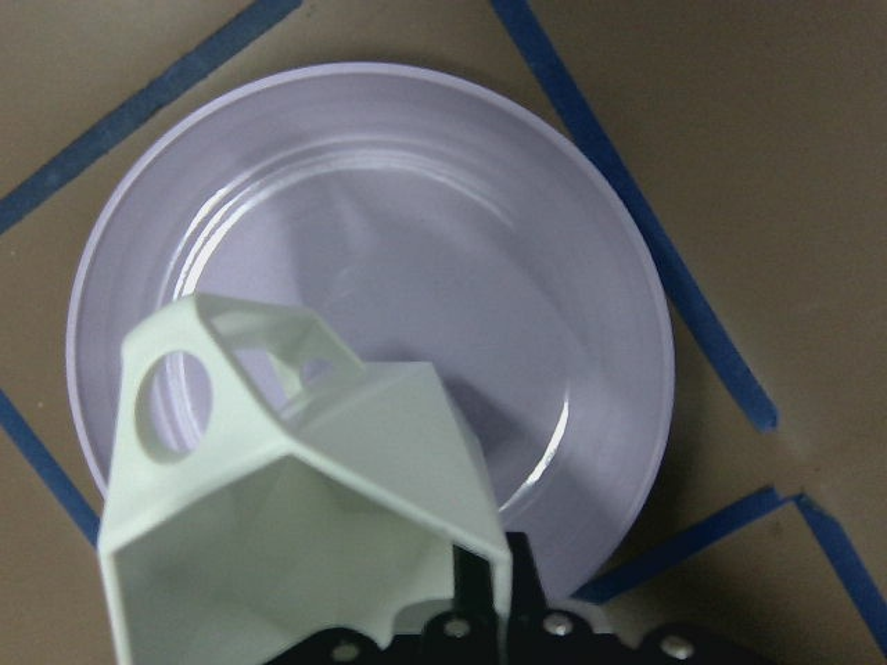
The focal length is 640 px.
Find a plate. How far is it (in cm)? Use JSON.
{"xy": [458, 236], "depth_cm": 22.3}
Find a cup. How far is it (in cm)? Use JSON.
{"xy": [277, 511], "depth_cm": 18.1}
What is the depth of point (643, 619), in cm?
24.8
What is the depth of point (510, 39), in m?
0.213
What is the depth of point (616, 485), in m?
0.225
